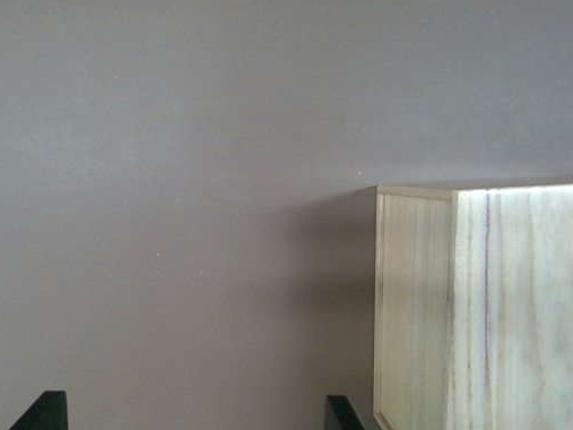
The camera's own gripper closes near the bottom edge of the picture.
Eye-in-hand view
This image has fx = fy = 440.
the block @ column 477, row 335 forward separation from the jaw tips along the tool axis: 25 cm
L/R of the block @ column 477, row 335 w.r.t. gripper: Right
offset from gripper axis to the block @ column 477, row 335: Right 26 cm; down 4 cm
